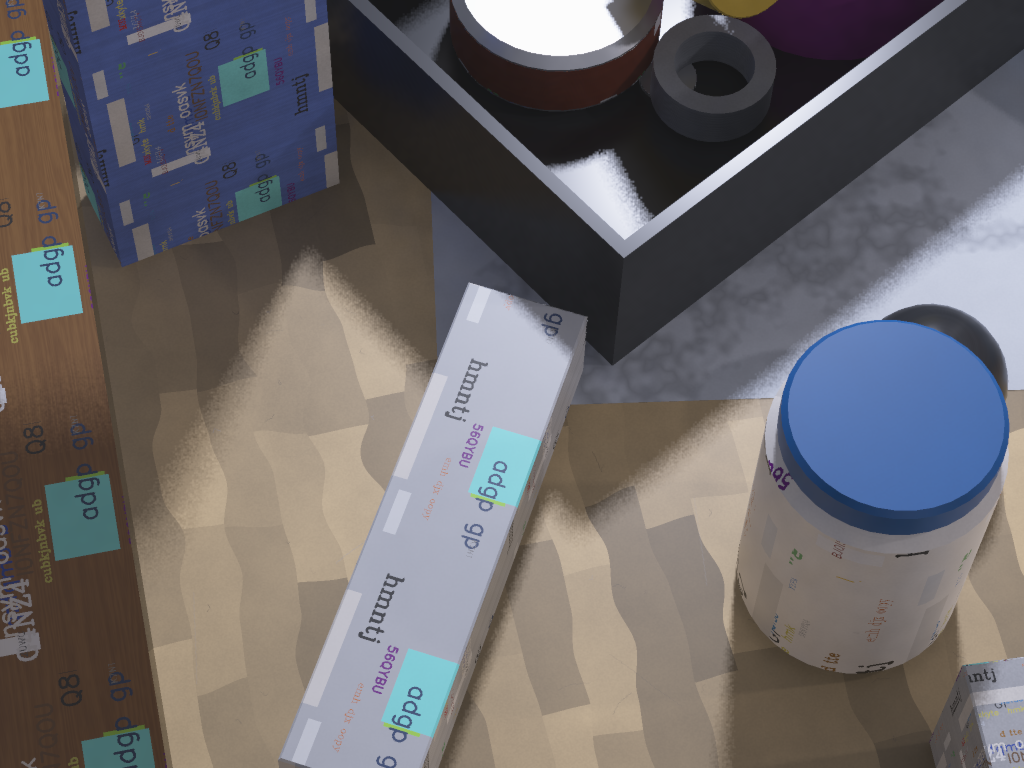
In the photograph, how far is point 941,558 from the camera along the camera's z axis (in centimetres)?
80.7

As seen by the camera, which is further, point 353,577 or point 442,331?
point 442,331

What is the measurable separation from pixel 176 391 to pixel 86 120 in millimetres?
110

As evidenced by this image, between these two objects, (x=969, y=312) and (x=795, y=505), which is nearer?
(x=795, y=505)

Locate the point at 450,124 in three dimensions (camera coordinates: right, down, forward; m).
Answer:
(-0.023, -0.096, 0.930)

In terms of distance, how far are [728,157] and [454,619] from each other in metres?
0.245

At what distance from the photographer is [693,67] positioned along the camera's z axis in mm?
1010

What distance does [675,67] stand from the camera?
1.001m

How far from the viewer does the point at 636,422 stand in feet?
3.064

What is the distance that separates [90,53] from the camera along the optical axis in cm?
85.0

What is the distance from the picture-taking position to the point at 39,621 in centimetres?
155.6

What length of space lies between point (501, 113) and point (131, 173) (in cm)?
16.1

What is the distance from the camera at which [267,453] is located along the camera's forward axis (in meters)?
0.924

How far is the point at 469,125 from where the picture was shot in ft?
3.008

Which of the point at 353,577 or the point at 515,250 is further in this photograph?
the point at 515,250

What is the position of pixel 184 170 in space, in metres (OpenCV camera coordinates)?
(-0.121, -0.079, 0.930)

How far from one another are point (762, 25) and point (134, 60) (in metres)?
0.276
